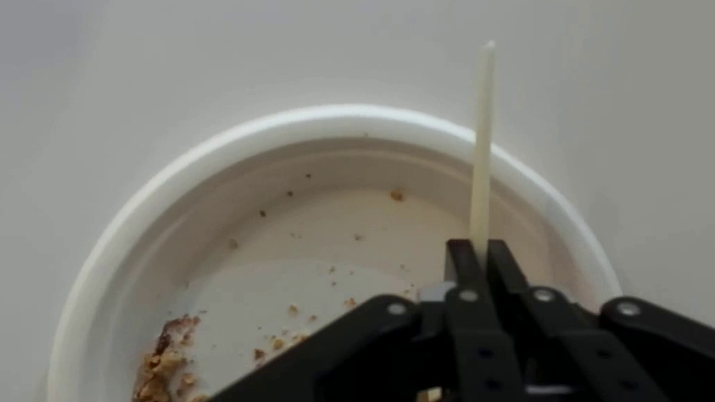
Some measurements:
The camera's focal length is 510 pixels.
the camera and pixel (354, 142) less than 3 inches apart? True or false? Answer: False.
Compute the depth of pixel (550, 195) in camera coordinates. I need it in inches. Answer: 7.6
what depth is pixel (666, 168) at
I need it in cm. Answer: 21.3
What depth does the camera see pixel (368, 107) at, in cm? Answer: 19.2
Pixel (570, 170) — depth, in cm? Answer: 21.2
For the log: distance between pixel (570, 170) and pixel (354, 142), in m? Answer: 0.093
